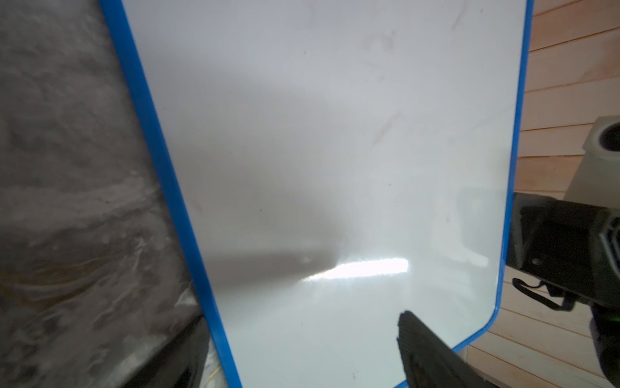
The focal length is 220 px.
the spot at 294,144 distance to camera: 3.8 inches.
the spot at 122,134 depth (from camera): 2.8 inches.
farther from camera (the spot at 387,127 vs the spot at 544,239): The spot at 544,239.
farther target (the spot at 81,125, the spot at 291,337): The spot at 291,337.
